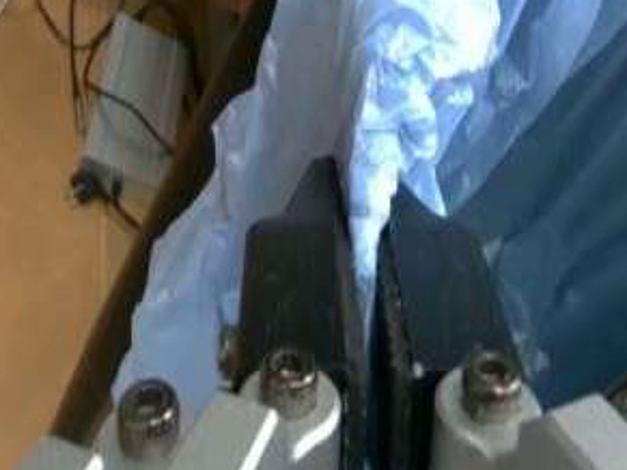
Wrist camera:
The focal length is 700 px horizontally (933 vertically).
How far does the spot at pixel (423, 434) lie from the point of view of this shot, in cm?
About 9.6 cm.
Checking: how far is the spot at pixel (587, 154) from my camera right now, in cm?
About 22.6 cm.
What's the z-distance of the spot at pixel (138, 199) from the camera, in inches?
About 42.0 in.
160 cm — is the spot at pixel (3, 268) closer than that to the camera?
Yes.
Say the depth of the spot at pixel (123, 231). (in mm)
About 1043 mm.
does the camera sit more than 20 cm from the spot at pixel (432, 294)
No.
